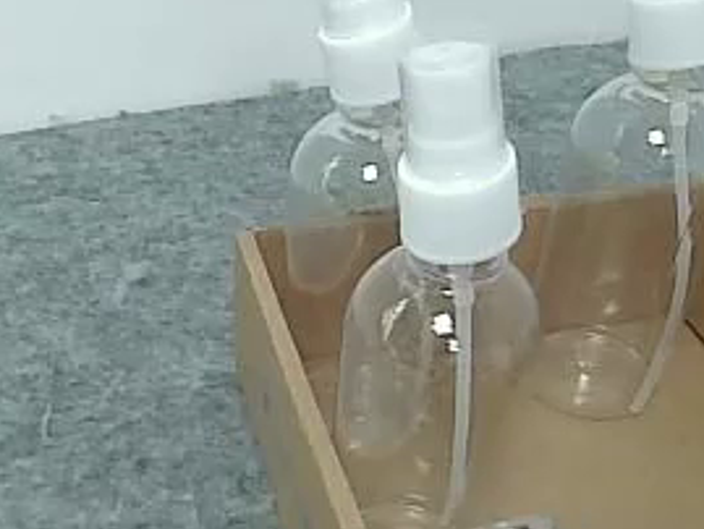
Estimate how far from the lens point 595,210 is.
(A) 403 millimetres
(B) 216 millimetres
A
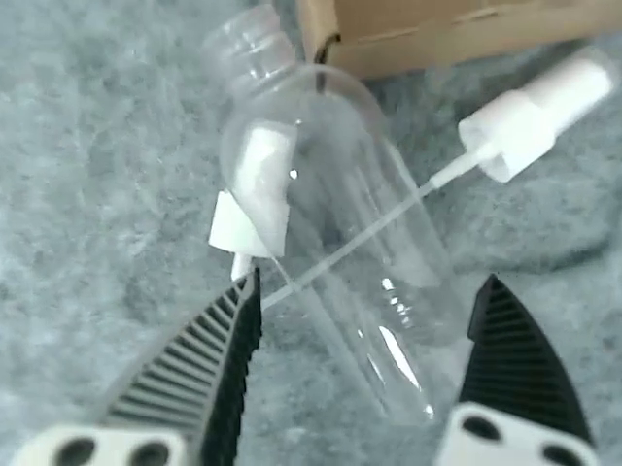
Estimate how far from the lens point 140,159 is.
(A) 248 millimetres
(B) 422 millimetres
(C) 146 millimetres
C
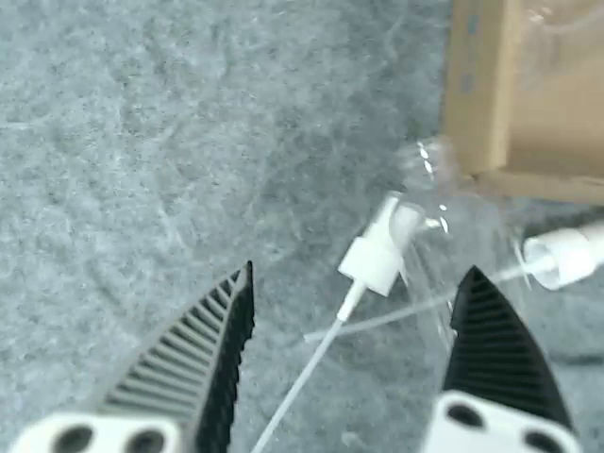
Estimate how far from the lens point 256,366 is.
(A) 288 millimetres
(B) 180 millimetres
B
